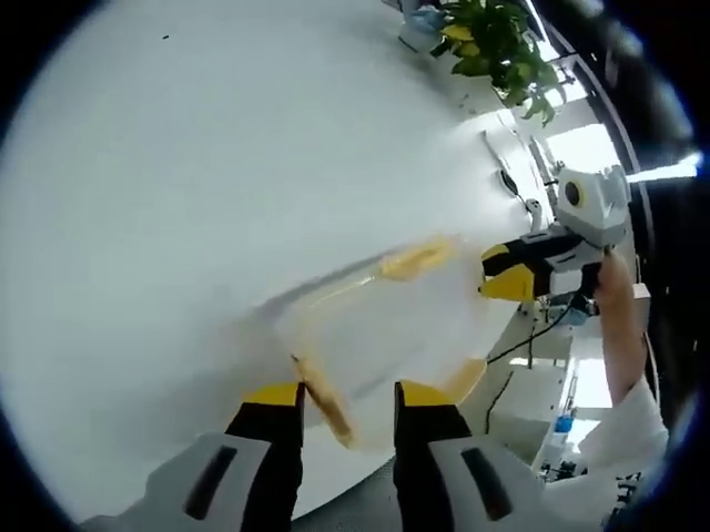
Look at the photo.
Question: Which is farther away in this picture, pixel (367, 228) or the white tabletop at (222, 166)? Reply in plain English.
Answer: It's pixel (367, 228).

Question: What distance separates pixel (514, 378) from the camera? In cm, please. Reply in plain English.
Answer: I'd say 204.3 cm.

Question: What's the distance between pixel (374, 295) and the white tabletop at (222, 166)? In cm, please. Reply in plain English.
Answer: It comes to 17.3 cm.

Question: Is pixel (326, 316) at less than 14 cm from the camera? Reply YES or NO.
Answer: NO

